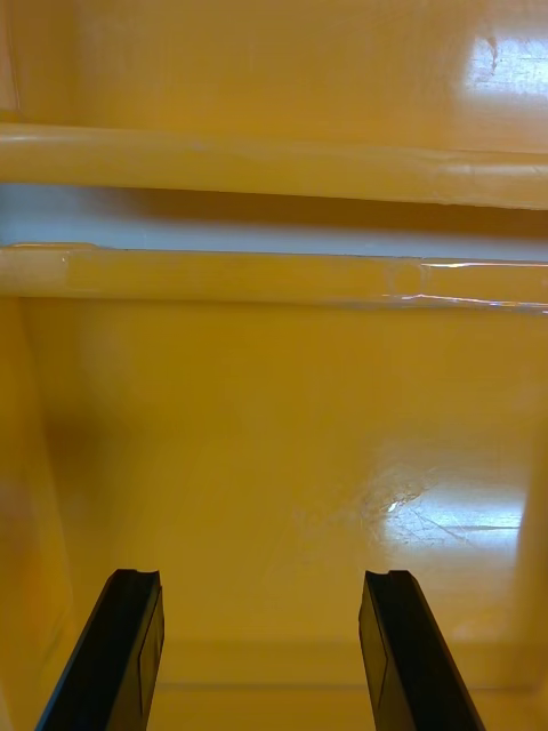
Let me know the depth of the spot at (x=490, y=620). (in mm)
278
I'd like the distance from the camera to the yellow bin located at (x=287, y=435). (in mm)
231
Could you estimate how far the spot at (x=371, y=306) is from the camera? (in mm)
144
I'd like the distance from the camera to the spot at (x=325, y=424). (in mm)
228
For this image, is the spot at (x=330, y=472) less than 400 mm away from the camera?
Yes
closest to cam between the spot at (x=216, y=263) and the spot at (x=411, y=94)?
spot at (x=216, y=263)
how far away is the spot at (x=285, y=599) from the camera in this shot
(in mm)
269
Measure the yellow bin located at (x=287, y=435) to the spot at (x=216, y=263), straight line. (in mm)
119
